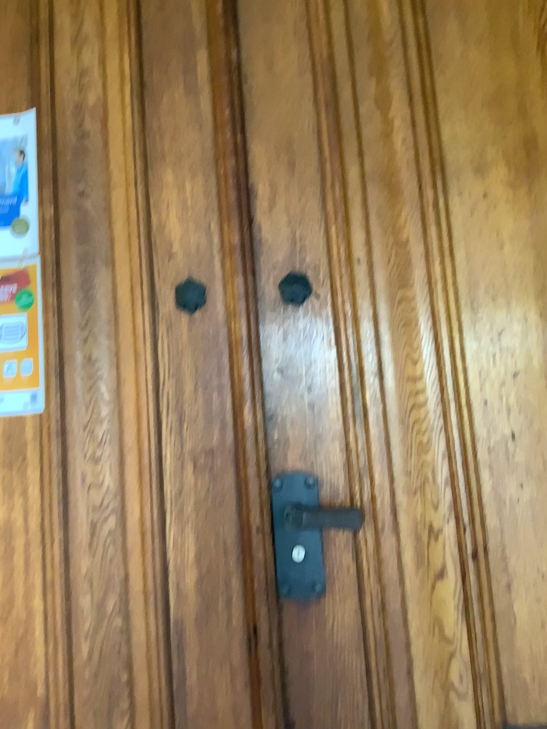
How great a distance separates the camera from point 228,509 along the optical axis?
1.11m

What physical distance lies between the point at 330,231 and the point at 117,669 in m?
0.90

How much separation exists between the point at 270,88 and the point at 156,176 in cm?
29

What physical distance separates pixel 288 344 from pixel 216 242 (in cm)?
24

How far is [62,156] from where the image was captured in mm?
1210

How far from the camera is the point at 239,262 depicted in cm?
114

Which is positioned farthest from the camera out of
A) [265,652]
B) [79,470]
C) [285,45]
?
[285,45]

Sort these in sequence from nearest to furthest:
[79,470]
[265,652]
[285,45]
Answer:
[265,652] → [79,470] → [285,45]

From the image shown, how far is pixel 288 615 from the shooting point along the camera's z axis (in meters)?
1.08

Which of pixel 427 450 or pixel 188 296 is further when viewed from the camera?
pixel 188 296

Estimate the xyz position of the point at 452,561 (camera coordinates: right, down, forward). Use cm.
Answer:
(31, 35, 105)

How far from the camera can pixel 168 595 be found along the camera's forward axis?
1.10 meters

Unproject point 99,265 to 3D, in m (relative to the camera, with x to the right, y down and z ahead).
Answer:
(-0.34, -0.18, 1.20)

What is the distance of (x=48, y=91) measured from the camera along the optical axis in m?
1.22

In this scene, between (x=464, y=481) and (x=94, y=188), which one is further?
(x=94, y=188)

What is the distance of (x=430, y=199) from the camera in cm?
113

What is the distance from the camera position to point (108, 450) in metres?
1.15

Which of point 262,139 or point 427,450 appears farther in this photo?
point 262,139

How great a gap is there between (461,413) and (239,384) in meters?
0.40

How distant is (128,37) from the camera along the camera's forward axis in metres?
1.24

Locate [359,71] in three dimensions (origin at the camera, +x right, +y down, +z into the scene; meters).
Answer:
(0.17, -0.56, 1.19)

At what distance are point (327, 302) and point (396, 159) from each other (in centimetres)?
31

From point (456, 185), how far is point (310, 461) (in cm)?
59
